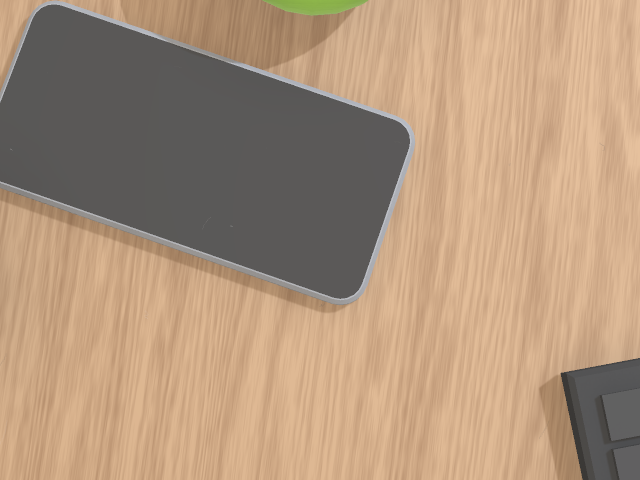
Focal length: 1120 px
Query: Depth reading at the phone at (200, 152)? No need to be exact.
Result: 410 mm
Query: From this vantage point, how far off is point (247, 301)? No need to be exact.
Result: 412 mm
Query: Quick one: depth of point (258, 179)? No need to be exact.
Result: 409 mm
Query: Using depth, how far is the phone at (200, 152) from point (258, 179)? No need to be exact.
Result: 23 mm
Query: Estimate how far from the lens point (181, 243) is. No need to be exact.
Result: 406 mm
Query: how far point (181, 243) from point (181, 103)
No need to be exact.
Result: 52 mm
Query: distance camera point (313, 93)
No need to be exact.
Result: 412 mm
